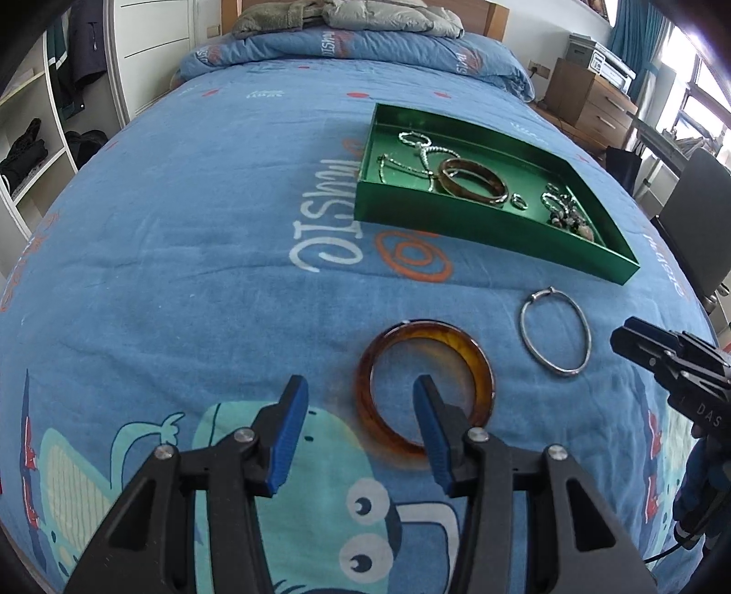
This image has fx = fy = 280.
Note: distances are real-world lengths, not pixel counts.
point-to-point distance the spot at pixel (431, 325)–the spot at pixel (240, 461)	11.9 centimetres
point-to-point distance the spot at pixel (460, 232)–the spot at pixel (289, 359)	15.1 centimetres
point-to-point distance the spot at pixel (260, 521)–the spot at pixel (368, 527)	5.4 centimetres
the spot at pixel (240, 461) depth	6.5 centimetres
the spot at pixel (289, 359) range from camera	14.5 centimetres
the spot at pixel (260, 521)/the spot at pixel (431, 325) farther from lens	The spot at pixel (431, 325)
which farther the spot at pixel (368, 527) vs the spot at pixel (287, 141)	The spot at pixel (287, 141)
